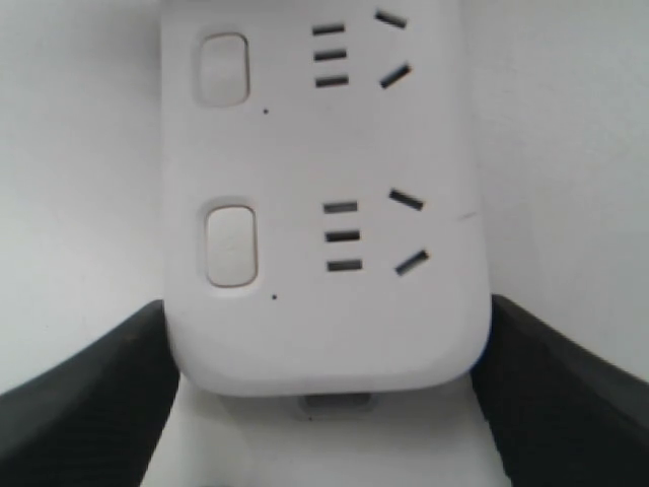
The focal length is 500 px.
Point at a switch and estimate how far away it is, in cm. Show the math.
Location: (230, 225)
Opposite edges: (232, 207), (232, 286)
Span in pixels = 286 - 207 = 79 px
True span ≈ 1.7 cm
Depth = focal length × true span / span in pixels = 500 × 1.7 / 79 = 10.8 cm
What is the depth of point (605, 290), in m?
0.13
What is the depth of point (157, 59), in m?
0.15
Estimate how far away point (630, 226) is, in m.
0.13
